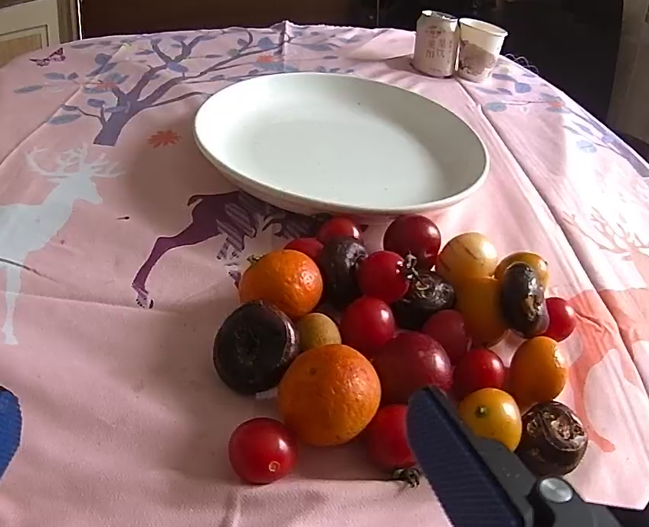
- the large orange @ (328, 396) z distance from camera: 193 mm
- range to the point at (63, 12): 1038 mm
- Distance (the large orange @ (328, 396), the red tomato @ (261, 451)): 36 mm
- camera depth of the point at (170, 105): 482 mm
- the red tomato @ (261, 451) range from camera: 183 mm
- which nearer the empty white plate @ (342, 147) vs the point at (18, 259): the point at (18, 259)
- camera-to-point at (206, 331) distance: 258 mm
